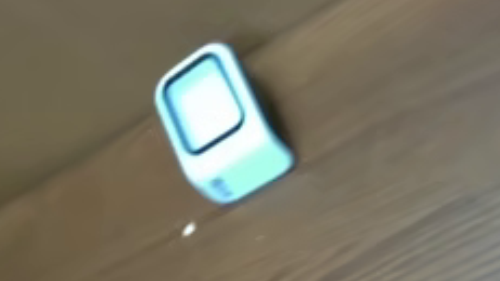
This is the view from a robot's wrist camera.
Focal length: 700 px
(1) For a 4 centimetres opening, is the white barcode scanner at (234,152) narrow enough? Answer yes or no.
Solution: no
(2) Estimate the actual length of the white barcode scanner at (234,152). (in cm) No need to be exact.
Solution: About 14 centimetres, I think.
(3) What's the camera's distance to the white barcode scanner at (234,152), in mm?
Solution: Estimated at 641 millimetres.
